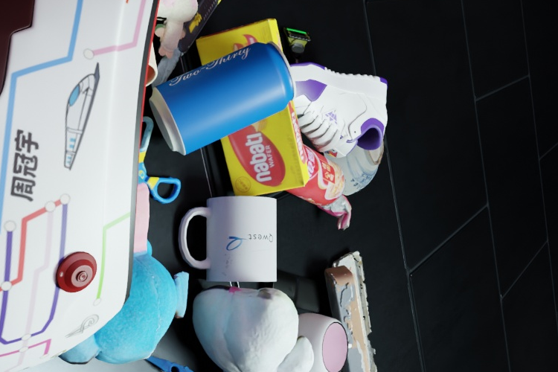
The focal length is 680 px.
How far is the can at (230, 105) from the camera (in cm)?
74.1
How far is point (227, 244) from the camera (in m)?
0.76
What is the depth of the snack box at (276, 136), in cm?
82.5
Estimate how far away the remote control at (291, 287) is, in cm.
95.4
